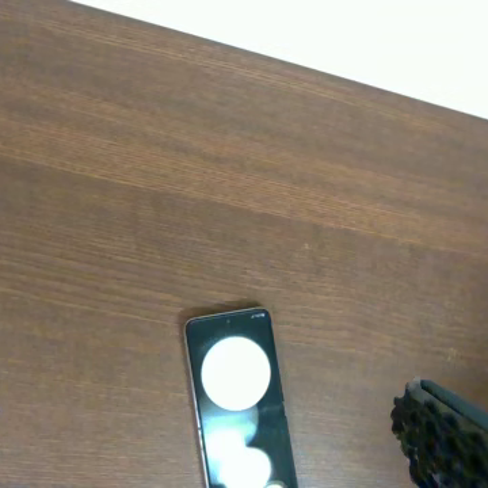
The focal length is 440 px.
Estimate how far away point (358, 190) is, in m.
0.41
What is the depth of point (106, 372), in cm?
33.5
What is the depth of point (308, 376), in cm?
36.9
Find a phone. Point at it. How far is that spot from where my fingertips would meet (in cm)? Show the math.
Where the fingertips would meet: pixel (200, 400), depth ≈ 9.5 cm
Phone: pixel (247, 454), depth ≈ 34.2 cm
Forward = object depth - fingertip depth = 34.2 - 9.5 = 24.7 cm
Right of the fingertips ≈ 3.4 cm
Down from the fingertips ≈ 13.0 cm
Total distance = sqrt(forward^2 + right^2 + down^2) = sqrt(24.7^2 + 3.4^2 + 13.0^2) = 28.1 cm
